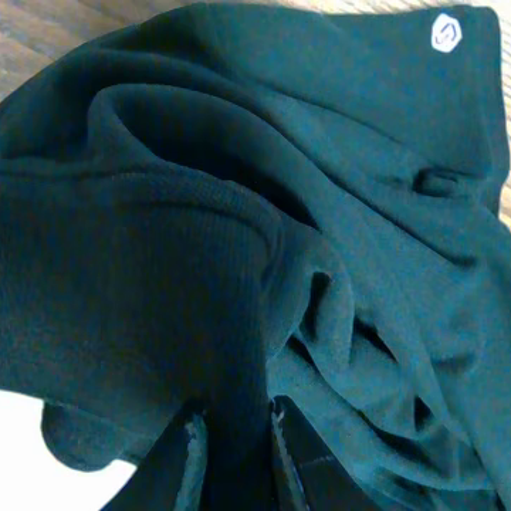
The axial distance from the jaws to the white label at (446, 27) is 0.221m.
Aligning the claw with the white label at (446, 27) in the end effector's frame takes 0.117m to the right and 0.075m up.
